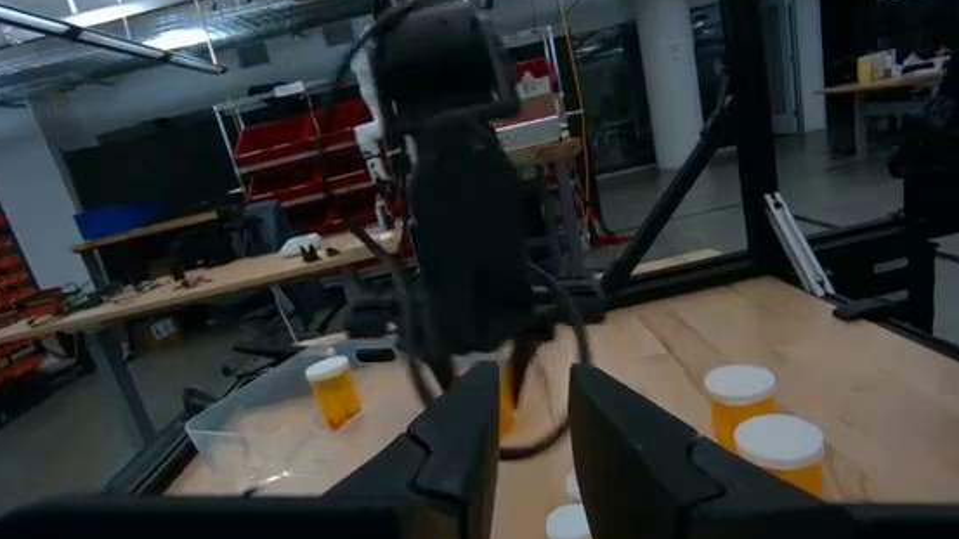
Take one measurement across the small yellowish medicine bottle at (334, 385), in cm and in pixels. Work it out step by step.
Real size: about 6.7 cm
Opposite edges: (323, 359), (349, 419)
Apparent size = sqrt((349 - 323)^2 + (419 - 359)^2) = 65 px
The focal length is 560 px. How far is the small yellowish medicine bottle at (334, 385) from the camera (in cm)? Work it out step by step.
Distance = focal length * real size / apparent size = 560 * 6.7 / 65 = 57.7 cm
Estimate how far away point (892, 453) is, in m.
0.369
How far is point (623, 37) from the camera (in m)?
4.716
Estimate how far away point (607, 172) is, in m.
4.912
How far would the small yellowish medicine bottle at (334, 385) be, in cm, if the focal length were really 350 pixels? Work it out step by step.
Distance = focal length * real size / apparent size = 350 * 6.7 / 65 = 36.1 cm
